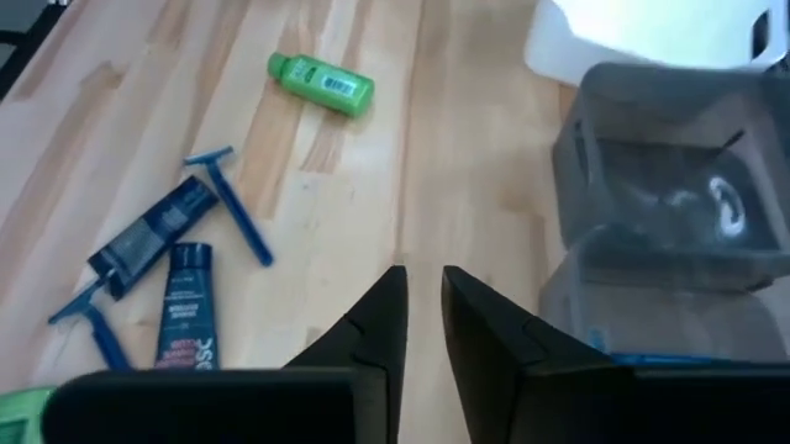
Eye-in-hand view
Give me the width of the bottle at (x=322, y=80), please. No need to be exact. Use a full sentence.
The true width of the bottle at (x=322, y=80) is 0.04 m.

What is the real-world size of the bottle at (x=322, y=80) at its longest? No need to be exact. Use a full sentence.
Judging from the image, the bottle at (x=322, y=80) is about 0.10 m long.

Roughly how far is the razor at (x=228, y=197) from the bottle at (x=322, y=80) in the actual scene? No need to be exact. Use a full sentence.
The distance from the razor at (x=228, y=197) to the bottle at (x=322, y=80) is 0.13 m.

Depth to the bottle at (x=322, y=80), please. No need to be exact. Use a full sentence.
The z-distance from the camera to the bottle at (x=322, y=80) is 0.35 m.

